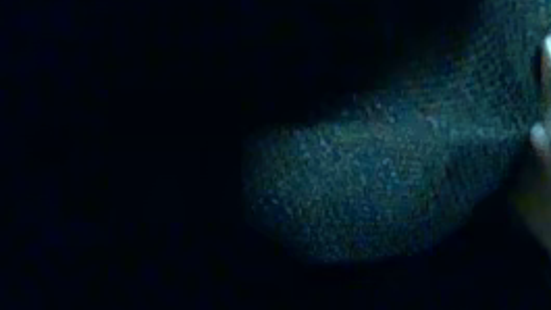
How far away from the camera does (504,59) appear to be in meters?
0.081

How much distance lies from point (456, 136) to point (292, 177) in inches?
0.88

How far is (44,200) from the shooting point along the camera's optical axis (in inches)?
3.72

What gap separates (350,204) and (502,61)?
0.088 feet

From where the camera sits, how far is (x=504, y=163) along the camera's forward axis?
84 mm

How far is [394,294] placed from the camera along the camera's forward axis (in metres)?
0.088

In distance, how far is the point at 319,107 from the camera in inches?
3.48

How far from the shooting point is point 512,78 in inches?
3.21

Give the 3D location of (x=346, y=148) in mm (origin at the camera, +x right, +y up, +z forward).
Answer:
(10, 1, 88)

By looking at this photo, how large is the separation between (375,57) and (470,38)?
0.48 inches

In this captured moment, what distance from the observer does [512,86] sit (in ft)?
0.268

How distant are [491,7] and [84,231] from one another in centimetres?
6.0

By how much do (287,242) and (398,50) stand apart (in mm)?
29

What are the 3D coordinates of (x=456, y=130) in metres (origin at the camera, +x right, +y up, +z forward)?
(0.023, 0.003, 0.084)

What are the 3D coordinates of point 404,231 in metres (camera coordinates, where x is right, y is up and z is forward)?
(0.017, -0.010, 0.088)

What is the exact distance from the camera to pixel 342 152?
0.290ft

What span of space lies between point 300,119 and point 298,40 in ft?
0.034

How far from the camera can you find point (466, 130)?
3.30 inches
